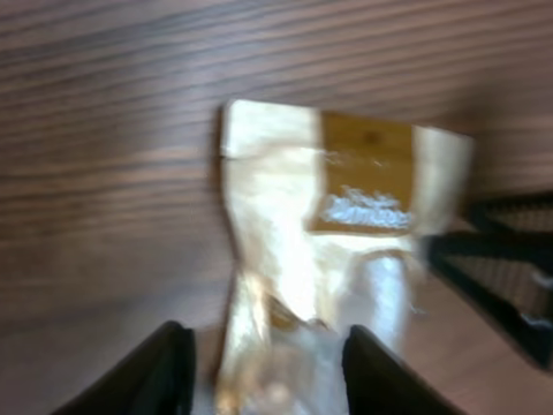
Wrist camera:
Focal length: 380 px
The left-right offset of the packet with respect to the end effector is 0.041 metres right.
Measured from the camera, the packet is 0.189 metres away.
